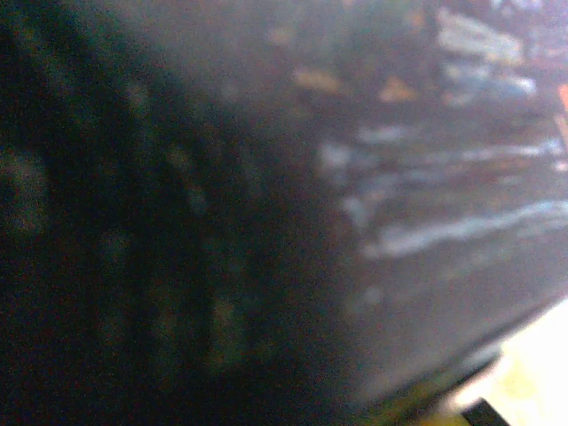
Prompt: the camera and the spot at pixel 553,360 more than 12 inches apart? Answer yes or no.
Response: No

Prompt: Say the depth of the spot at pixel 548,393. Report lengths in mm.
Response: Looks like 168 millimeters.

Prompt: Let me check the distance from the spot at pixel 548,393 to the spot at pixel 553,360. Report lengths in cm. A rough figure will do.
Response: 2 centimeters

